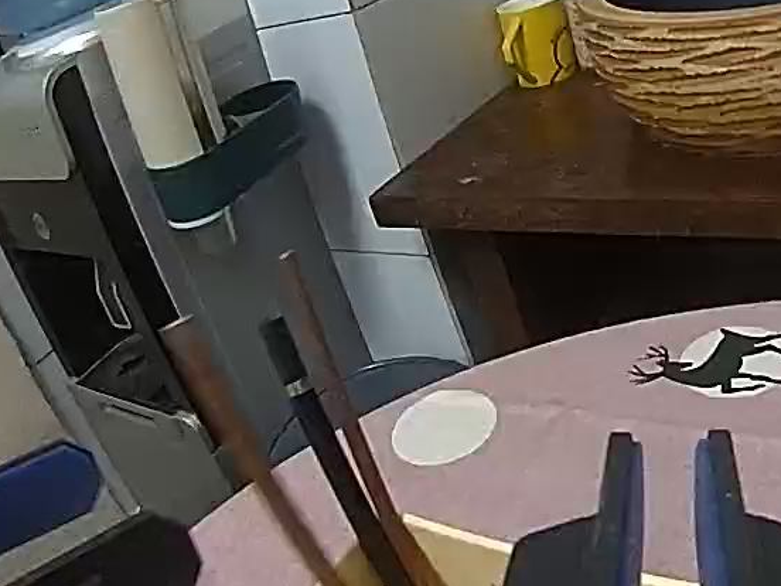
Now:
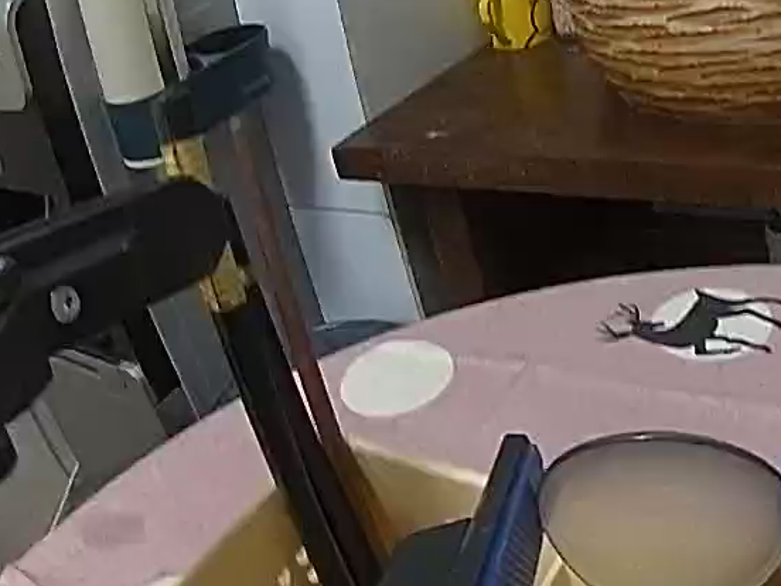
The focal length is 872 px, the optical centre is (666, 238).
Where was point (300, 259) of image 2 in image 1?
[345, 305]
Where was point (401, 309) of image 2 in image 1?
[445, 347]
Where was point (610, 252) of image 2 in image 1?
[645, 278]
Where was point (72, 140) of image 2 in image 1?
[117, 206]
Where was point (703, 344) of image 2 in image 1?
[729, 382]
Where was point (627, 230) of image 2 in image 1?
[661, 255]
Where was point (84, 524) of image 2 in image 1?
hidden
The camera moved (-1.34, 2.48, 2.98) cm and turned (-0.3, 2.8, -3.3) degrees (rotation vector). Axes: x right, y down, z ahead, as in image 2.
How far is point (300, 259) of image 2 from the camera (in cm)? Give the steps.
Same point in image 1: (345, 305)
Lens distortion: too large to triangulate
Depth ≈ 103.6 cm
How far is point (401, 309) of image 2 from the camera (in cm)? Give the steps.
Same point in image 1: (445, 347)
Lens distortion: too large to triangulate
Depth ≈ 101.5 cm
